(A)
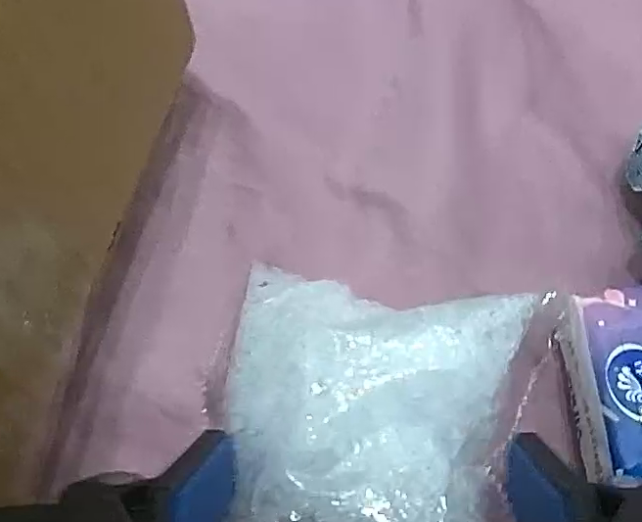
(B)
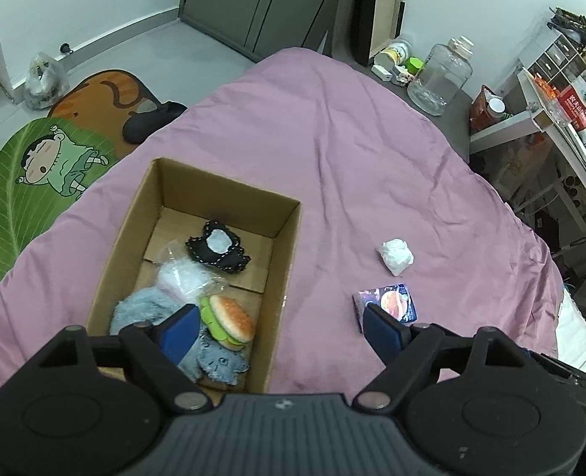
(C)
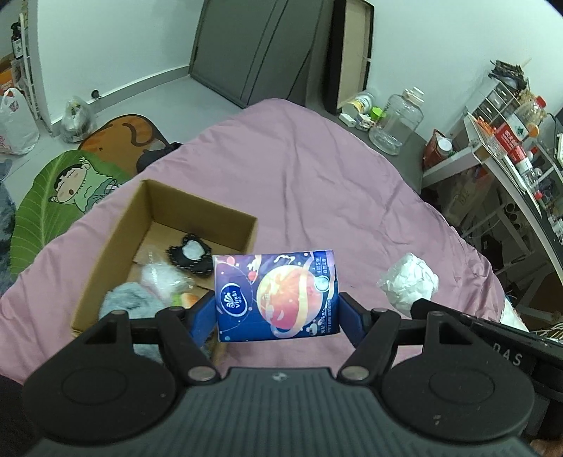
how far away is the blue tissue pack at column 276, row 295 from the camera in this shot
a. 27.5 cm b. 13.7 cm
b
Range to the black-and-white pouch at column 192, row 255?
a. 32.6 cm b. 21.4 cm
a
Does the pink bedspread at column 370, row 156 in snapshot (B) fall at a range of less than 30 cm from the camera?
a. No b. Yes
a
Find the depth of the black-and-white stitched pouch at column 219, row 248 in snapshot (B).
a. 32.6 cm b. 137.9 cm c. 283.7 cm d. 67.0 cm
a
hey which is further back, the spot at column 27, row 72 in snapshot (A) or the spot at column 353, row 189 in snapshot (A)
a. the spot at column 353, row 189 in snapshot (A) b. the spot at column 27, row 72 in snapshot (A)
a
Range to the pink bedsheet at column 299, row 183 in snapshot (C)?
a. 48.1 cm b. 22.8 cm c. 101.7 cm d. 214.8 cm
a
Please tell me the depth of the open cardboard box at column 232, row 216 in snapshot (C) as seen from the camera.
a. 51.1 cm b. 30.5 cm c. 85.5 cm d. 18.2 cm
b
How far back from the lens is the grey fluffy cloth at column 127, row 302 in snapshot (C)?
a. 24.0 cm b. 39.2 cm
a
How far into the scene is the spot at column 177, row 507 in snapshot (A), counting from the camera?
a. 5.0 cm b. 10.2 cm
b
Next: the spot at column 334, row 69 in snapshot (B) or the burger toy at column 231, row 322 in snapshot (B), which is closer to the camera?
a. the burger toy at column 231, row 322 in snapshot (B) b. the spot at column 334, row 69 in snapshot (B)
a
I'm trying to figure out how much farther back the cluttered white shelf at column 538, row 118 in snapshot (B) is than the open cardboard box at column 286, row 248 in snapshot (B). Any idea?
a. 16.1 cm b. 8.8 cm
a
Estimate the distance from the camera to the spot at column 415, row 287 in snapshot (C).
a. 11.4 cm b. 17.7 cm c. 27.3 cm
b
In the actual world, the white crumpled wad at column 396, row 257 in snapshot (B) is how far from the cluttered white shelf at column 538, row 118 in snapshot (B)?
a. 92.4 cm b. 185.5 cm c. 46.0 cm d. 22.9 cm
c
